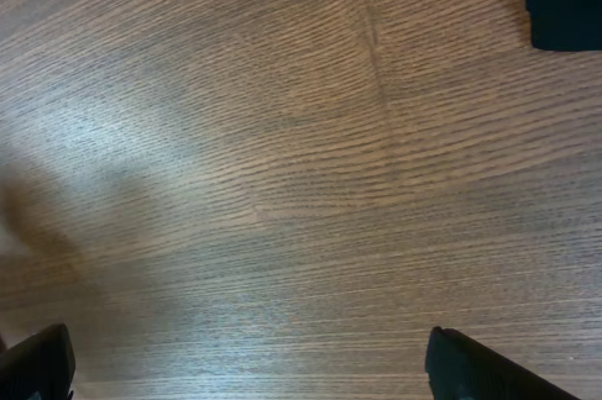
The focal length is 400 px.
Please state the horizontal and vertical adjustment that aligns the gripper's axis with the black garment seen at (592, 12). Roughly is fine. Right by 13 cm and up by 7 cm.
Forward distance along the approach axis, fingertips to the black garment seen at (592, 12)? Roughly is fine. About 10 cm.
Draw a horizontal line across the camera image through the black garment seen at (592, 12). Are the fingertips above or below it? Below.
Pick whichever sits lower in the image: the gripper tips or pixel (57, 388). Pixel (57, 388).
